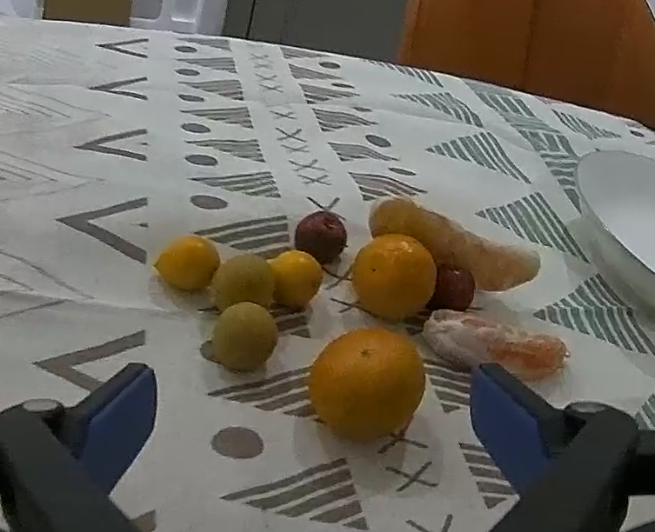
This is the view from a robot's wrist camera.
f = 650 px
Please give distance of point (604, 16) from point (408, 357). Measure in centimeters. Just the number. 83.8
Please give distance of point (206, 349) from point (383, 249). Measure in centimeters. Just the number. 9.0
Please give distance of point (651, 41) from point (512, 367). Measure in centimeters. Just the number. 80.8
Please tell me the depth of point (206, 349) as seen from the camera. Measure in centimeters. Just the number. 25.8
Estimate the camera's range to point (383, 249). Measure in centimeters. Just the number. 28.8
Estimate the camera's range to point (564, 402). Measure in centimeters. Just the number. 27.8
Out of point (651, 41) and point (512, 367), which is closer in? point (512, 367)
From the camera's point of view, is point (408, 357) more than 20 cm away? yes
